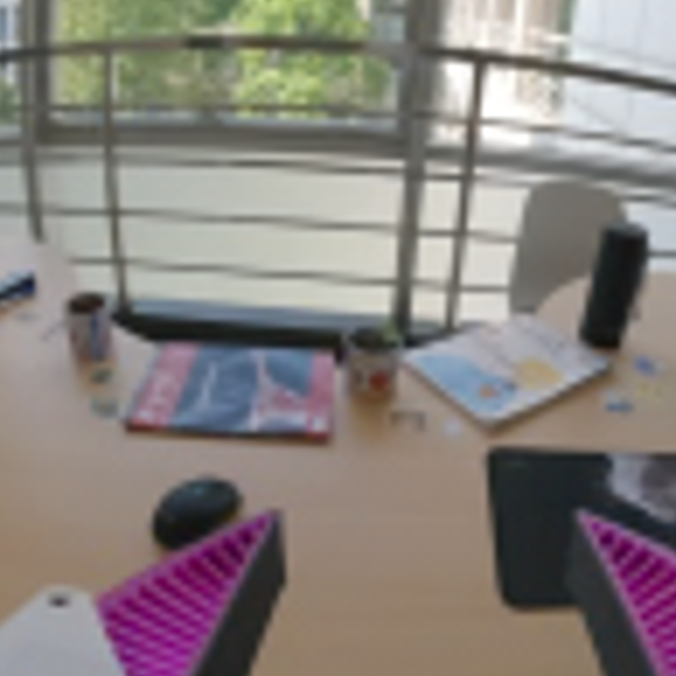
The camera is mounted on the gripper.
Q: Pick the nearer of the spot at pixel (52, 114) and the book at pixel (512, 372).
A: the book at pixel (512, 372)
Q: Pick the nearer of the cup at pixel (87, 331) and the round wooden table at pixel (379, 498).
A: the round wooden table
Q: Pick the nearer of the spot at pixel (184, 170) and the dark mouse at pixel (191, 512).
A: the dark mouse at pixel (191, 512)
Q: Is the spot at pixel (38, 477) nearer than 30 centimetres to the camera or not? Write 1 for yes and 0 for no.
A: 0
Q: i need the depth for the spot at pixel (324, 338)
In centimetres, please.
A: about 226.2 centimetres
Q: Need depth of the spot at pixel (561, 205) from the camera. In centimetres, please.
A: about 161.3 centimetres
